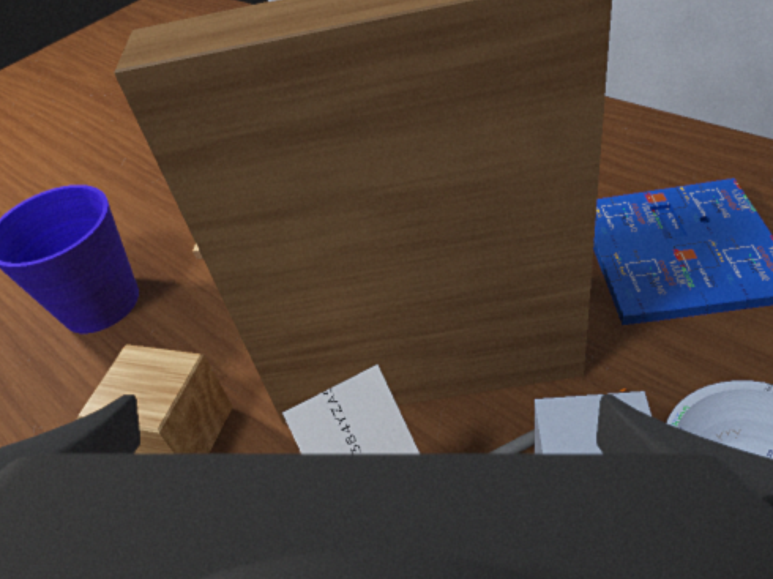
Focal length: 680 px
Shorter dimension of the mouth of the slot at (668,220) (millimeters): 14
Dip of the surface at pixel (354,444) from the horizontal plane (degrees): 49
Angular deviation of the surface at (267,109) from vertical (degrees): 0
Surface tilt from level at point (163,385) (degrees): 0
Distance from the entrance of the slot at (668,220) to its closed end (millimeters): 3
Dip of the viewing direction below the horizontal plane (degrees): 44
